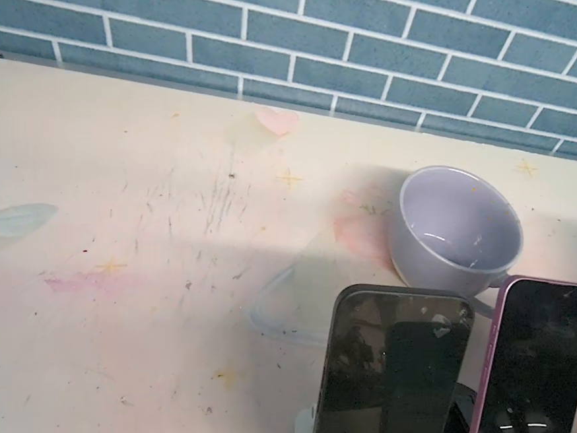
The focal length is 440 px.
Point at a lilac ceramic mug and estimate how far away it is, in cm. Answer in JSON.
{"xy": [453, 226], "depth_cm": 45.5}
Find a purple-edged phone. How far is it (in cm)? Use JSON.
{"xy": [545, 311], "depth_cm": 28.0}
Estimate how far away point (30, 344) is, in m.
0.332
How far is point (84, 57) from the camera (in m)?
0.543
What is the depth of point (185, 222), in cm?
42.5
